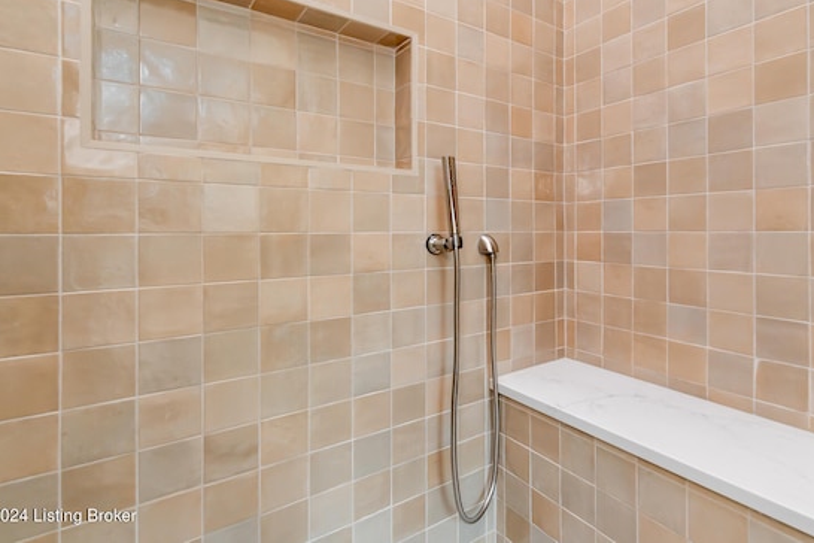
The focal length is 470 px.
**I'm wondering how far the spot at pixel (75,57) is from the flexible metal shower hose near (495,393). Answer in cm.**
111

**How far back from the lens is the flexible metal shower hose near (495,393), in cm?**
120

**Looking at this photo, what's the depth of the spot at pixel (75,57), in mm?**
794

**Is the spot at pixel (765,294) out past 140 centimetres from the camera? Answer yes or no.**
No.

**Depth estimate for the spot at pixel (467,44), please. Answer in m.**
1.21

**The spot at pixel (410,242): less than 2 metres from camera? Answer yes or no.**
Yes.

